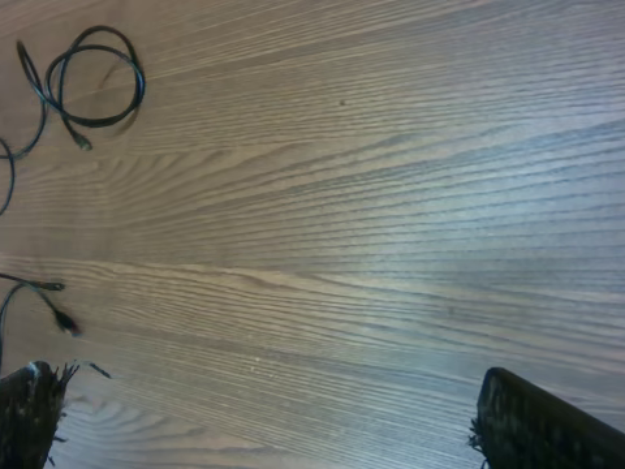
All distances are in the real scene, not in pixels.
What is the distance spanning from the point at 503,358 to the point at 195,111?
36.7 centimetres

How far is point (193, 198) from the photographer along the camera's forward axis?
0.440 metres

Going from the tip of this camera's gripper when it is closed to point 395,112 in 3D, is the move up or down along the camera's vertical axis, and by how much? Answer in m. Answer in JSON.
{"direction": "up", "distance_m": 0.137}

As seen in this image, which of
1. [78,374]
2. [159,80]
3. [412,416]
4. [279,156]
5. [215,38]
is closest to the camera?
[412,416]

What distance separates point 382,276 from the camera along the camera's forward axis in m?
0.360

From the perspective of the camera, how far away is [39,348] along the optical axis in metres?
0.529

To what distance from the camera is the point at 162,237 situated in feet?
1.490

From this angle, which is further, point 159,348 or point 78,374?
point 78,374

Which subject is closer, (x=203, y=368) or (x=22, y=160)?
(x=203, y=368)

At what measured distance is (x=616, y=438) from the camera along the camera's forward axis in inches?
2.68

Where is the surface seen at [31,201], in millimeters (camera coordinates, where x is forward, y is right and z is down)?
(548, -387, -46)

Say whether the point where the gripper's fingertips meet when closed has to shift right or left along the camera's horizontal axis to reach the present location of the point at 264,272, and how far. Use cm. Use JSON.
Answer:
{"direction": "left", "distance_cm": 3.8}

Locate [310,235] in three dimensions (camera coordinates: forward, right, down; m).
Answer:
(0.386, -0.003, 0.000)

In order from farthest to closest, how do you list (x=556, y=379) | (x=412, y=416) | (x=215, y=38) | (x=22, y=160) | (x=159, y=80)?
(x=22, y=160), (x=159, y=80), (x=215, y=38), (x=412, y=416), (x=556, y=379)

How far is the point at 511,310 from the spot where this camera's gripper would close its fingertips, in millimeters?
275

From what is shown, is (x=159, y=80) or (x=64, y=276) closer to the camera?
(x=159, y=80)

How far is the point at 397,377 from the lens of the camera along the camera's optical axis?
351mm

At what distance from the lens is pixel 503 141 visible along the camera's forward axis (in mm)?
329

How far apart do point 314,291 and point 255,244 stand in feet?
0.245

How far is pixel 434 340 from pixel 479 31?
0.801 feet

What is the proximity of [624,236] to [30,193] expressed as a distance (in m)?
0.651

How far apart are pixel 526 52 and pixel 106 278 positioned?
47.4 centimetres

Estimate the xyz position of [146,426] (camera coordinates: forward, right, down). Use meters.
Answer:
(0.452, -0.184, 0.213)

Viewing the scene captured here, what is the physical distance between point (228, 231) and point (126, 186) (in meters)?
0.154

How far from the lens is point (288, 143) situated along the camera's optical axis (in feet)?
1.310

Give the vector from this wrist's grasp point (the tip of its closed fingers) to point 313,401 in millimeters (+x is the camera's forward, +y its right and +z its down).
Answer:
(284, 8, 115)

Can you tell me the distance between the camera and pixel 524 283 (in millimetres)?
320
